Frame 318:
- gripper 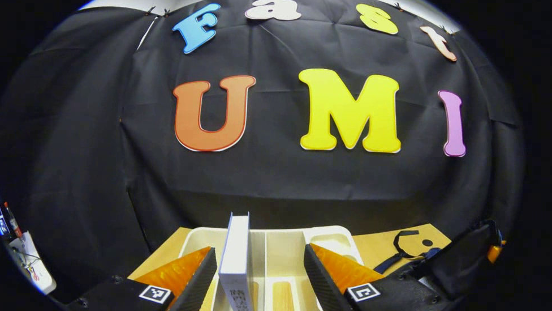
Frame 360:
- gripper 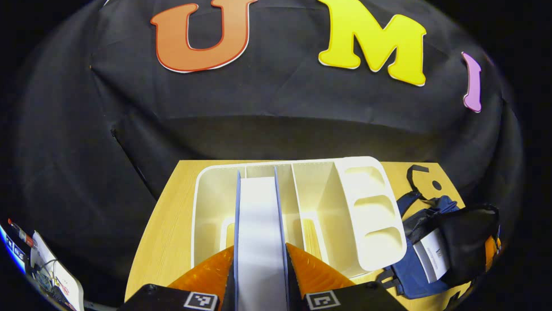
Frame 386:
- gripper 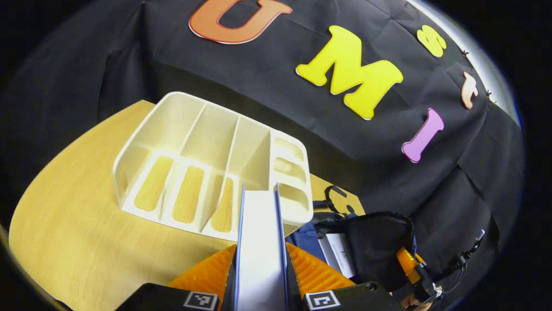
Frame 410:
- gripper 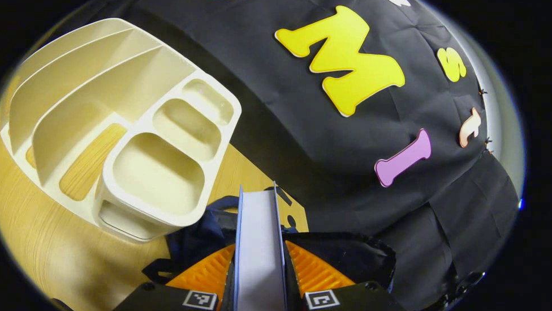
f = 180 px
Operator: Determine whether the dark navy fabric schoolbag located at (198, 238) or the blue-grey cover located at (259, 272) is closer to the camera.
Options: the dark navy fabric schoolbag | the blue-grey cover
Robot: the blue-grey cover
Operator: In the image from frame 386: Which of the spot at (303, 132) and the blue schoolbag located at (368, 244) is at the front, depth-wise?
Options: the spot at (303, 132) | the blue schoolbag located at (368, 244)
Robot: the blue schoolbag located at (368, 244)
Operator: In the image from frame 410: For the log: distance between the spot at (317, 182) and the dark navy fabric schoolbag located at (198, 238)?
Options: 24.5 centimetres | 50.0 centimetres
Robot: 50.0 centimetres
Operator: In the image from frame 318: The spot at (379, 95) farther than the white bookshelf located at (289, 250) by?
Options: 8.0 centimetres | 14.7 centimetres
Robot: 14.7 centimetres
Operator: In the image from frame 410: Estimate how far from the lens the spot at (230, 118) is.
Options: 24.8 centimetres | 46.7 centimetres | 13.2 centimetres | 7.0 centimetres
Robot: 24.8 centimetres
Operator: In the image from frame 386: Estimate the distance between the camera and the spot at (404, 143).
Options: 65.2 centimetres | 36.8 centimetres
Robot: 65.2 centimetres
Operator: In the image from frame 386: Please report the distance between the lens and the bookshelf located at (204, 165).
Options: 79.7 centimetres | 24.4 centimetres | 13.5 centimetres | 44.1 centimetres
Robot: 44.1 centimetres
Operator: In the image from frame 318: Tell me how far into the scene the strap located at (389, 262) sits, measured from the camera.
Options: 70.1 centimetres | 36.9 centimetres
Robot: 36.9 centimetres
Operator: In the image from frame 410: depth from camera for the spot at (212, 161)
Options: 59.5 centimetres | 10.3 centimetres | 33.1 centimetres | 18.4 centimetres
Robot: 18.4 centimetres
